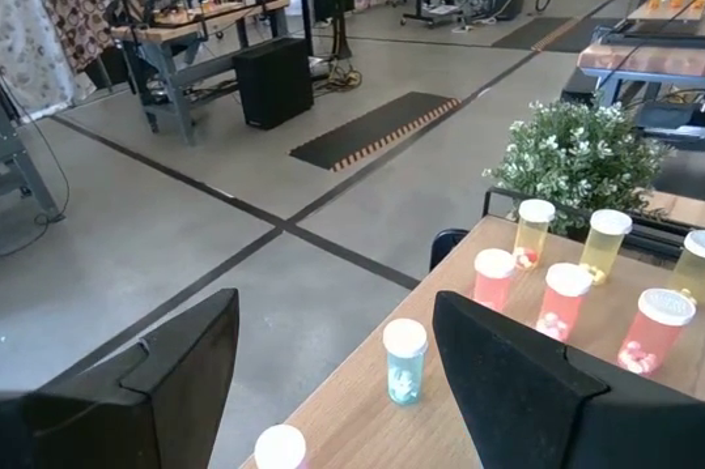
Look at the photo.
The left/right gap between the gripper fingers and the pink bottle at (665, 306) measures 21.5 cm right.
Straight-line range from the fingertips to the cap at (281, 443): 15.1 cm.
The fingertips would draw level with the pink bottle at (665, 306) after a forward move of 13.7 cm.
